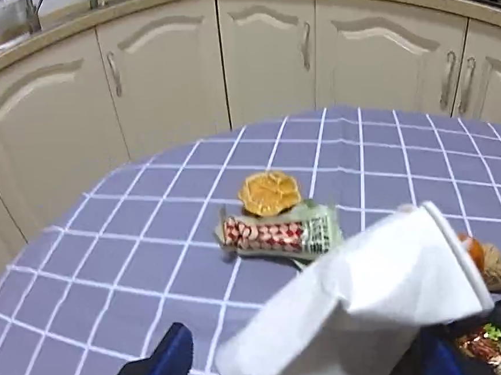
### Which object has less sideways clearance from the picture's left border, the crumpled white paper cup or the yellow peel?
The yellow peel.

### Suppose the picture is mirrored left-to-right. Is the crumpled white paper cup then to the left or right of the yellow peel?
Left.

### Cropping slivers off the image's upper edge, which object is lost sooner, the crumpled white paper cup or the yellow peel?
The yellow peel.

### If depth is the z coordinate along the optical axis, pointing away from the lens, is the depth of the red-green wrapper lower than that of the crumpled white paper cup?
No.

